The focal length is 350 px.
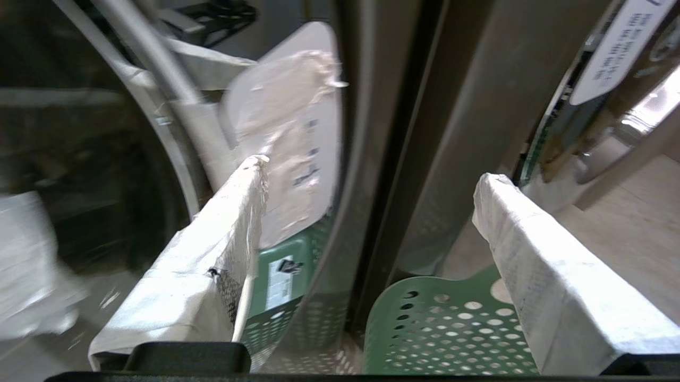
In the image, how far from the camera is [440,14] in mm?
185

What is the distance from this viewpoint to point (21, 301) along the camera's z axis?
0.384 feet

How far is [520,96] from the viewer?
0.23 metres

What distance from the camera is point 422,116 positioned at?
23.4cm

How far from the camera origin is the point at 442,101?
0.22 metres
